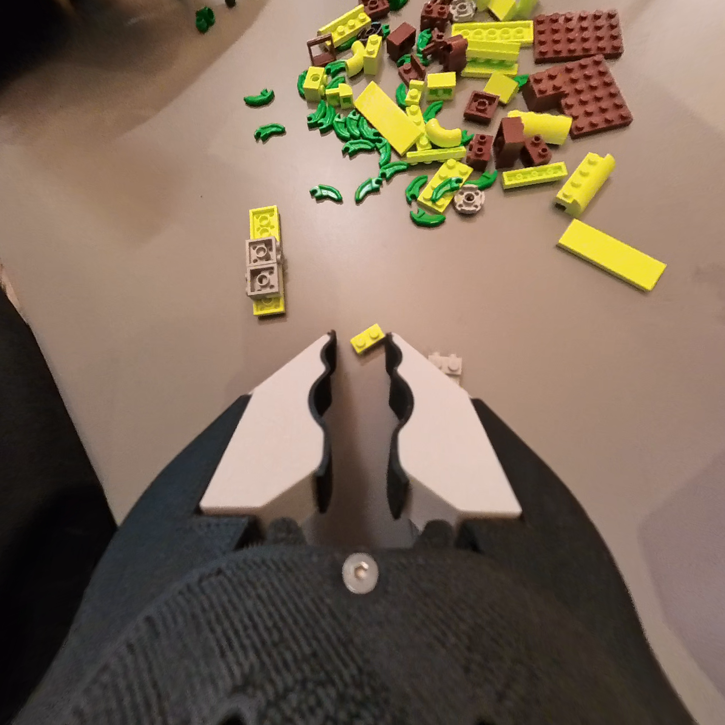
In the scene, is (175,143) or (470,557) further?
(175,143)

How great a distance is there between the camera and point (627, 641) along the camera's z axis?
0.151 ft

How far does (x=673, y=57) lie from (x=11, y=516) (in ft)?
1.354

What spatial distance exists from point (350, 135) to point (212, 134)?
3.52 inches

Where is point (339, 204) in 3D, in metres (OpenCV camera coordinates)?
(-0.013, -0.091, 0.176)

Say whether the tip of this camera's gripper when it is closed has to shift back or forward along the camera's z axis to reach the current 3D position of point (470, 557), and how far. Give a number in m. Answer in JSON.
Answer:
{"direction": "back", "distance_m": 0.101}

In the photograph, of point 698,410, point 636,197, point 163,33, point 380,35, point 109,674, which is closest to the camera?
point 109,674

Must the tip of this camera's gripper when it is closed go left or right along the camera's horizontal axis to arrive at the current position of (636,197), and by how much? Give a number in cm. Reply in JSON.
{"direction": "right", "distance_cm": 14.5}

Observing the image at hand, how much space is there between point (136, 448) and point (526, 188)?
0.250 meters

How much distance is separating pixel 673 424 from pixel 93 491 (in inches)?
10.92

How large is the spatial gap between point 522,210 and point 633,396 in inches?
4.27

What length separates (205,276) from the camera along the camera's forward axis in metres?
0.173

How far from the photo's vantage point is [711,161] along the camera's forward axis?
16.1 centimetres

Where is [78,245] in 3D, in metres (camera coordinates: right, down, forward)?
(-0.172, -0.071, 0.184)

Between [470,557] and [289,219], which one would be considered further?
[289,219]

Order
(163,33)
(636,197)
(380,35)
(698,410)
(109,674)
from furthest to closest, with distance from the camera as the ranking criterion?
(163,33) > (380,35) > (636,197) > (698,410) > (109,674)

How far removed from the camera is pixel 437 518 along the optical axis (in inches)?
2.63

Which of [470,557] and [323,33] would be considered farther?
[323,33]

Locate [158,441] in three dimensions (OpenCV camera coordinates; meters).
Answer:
(-0.104, 0.040, 0.156)

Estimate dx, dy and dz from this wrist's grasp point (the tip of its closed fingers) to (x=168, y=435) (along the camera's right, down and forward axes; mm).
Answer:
(-99, 52, 3)

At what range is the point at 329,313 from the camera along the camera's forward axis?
6.41 inches

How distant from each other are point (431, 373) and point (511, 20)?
249mm

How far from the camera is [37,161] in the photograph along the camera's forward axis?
0.200m

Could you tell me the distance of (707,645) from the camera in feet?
0.394

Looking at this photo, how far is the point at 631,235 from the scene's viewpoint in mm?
157

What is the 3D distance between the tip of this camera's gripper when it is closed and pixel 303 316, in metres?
0.035

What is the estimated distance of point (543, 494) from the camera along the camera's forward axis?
0.066 meters
